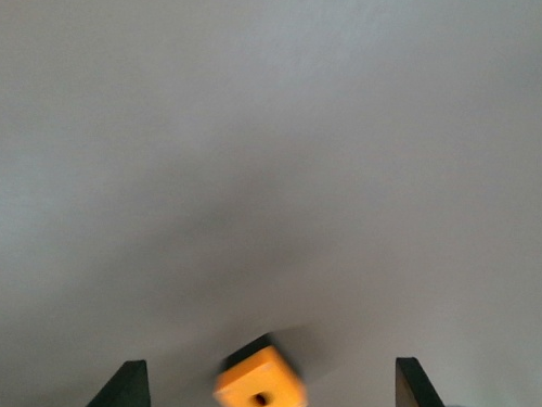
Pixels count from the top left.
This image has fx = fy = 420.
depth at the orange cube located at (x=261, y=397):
50 centimetres
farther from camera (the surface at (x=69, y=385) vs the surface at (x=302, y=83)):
the surface at (x=69, y=385)
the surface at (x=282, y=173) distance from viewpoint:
48 centimetres
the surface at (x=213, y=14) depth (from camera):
43 centimetres
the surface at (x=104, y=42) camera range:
44 centimetres
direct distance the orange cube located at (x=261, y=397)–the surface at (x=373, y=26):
44 centimetres
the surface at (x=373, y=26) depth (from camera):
43 centimetres
